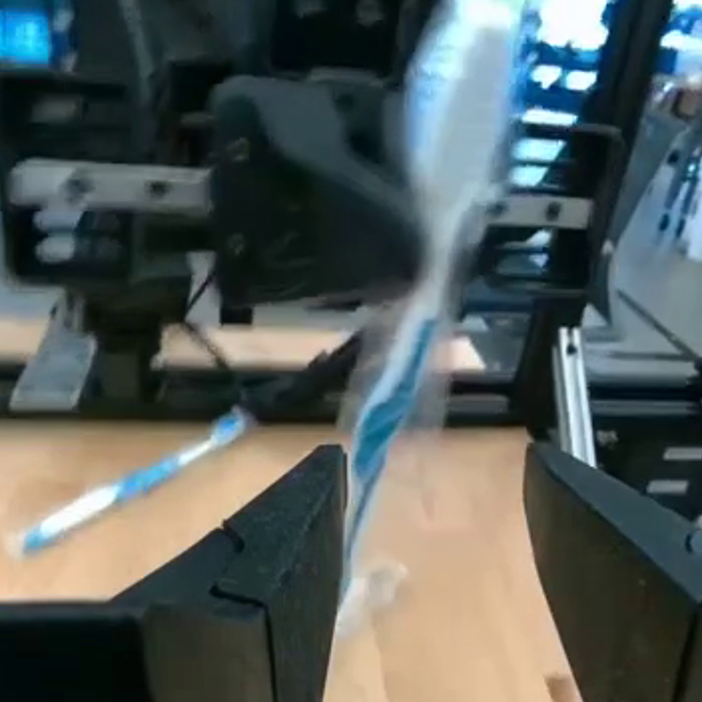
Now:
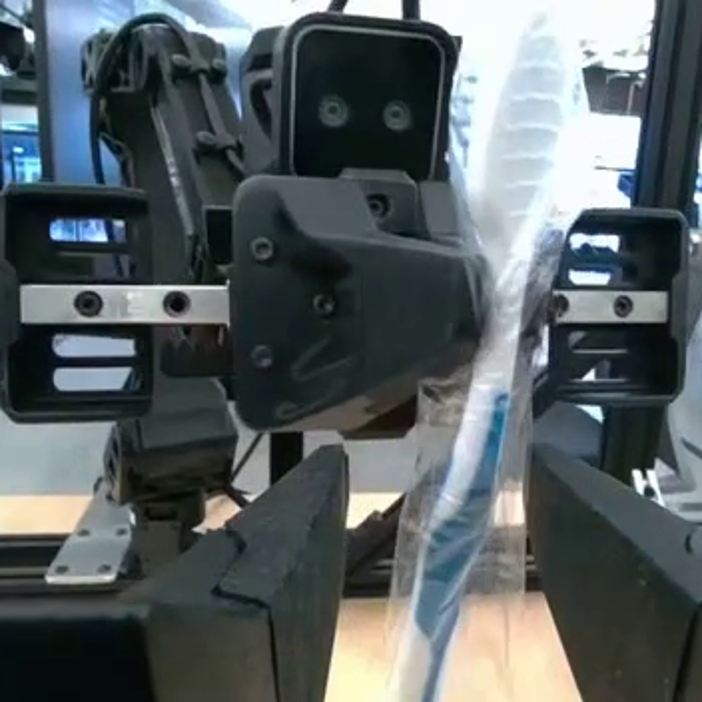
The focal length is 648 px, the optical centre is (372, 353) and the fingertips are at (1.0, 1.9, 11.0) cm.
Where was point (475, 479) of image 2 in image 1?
[406, 377]
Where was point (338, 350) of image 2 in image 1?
[304, 245]
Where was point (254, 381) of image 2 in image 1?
[231, 267]
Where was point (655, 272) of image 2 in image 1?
[584, 180]
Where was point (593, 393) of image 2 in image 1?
[522, 290]
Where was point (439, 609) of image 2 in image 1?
[370, 463]
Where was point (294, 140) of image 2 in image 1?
[272, 32]
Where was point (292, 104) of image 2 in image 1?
out of view
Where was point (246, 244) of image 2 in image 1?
[224, 145]
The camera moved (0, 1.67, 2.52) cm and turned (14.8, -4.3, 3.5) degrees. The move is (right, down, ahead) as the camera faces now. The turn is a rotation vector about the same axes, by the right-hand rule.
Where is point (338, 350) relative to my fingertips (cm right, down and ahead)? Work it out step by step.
In image 1: (304, 245)
Lens distortion: small
Corrected for the turn = (304, 245) rotated by (-14.8, 4.3, -3.5) degrees = (352, 416)
Shift in y = 416 − 350 = 66 px
Pixels from centre = 416 − 353 = 63 px
Depth = (focal length × move down − pixels from centre × move ahead) ÷ shift = (648 × 1.67 − 63 × 2.52) ÷ 66 = (1082.16 − 158.76) ÷ 66 = 923.4 ÷ 66 = 14.0 cm
Right of the camera = (x − centre x) × depth ÷ focal length = (338 − 372) × 14.0 ÷ 648 = -0.7 cm
Down from the camera = (y − centre y) × depth ÷ focal length = (350 − 353) × 14.0 ÷ 648 = -0.1 cm
From the fingertips = (right, down, depth) − fingertips = (-0.7, -0.1, 14.0) − (1.0, 1.9, 11.0) = (-1.7, -2.0, 3.0) cm
Is that point where the fingertips would close? no
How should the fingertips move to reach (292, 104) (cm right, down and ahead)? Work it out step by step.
In image 1: out of view, so can't triangulate
Estimated depth ≈ 18.1 cm
Right of the camera = (x − centre x) × depth ÷ focal length = (292 − 372) × 18.1 ÷ 648 = -2.2 cm
Down from the camera = (y − centre y) × depth ÷ focal length = (104 − 353) × 18.1 ÷ 648 = -7.0 cm
From the fingertips = (right, down, depth) − fingertips = (-2.2, -7.0, 18.1) − (1.0, 1.9, 11.0) = (-3.2, -8.9, 7.1) cm
Is that point where the fingertips would close? no
